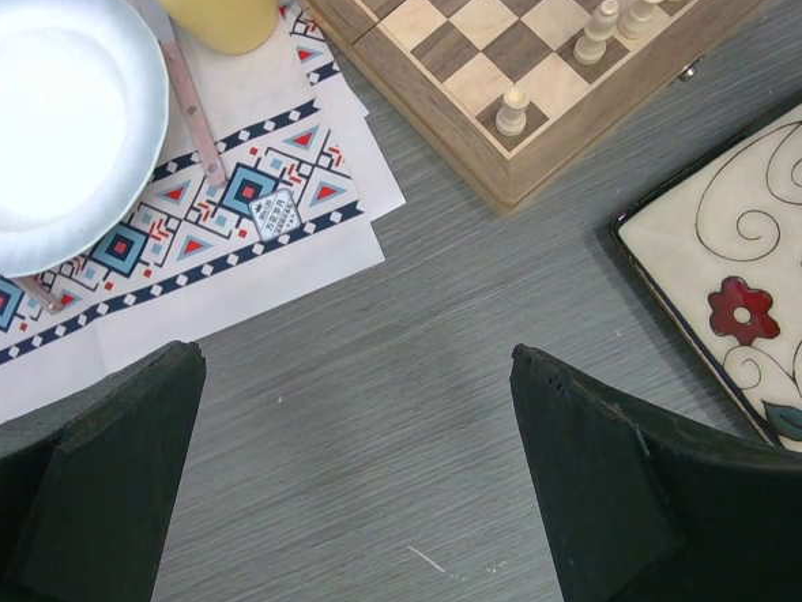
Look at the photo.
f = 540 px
Would the centre of the photo get closer to the yellow cup if the yellow cup were nudged slightly leftward?

no

Is the pale pawn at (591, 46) neither right of the centre nor in the exact middle of the photo?

no

Does nudging the pale pawn on its left side, as the camera sees it, move it closer or farther, relative to the yellow cup?

farther

Which side of centre would the flowered plate at (712, 240) appear on in a copy of this photo wrongly mirrored left-to-right once, right or left?

left

If a marble started at the flowered plate at (712, 240) and rolled straight toward the left edge of the photo, would it cross the photo's centre line?

yes

